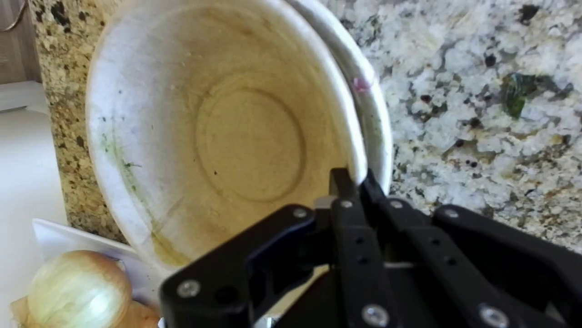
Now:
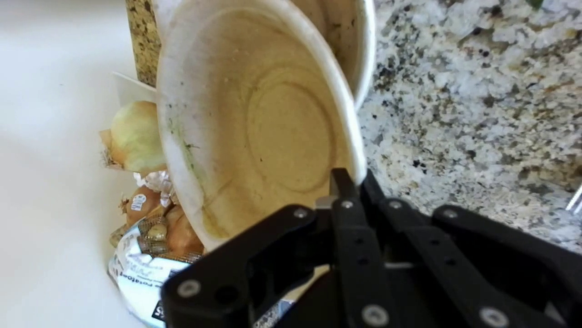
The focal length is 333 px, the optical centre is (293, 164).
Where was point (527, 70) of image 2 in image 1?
[523, 177]
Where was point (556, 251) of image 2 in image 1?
on the gripper
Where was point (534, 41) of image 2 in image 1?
[522, 149]
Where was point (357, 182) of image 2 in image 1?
on the gripper
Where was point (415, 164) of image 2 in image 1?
hidden
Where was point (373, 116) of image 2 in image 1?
hidden
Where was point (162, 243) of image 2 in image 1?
out of view
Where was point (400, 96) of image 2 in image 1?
hidden
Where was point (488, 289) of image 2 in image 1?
on the gripper
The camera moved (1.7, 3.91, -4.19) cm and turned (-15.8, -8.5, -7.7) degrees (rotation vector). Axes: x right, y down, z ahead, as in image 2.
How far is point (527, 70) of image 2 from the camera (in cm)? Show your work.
Match in image 1: (523, 177)
Lens distortion: small
Corrected for the turn = (523, 177) rotated by (15.8, 8.5, 7.7) degrees = (611, 119)
Disparity in x = 611 - 527 = 84 px
Pixels from centre = 611 - 293 = 318 px
Depth = (focal length · move right - pixels from centre · move ahead) / disparity = (333 · 1.7 - 318 · (-4.19)) / 84 = (566.1 - (-1332.42)) / 84 = 1898.52 / 84 = 22.6 cm
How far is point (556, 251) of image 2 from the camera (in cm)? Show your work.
Match in image 1: it moves with the camera, so can't triangulate
Depth by eye ≈ 9.9 cm
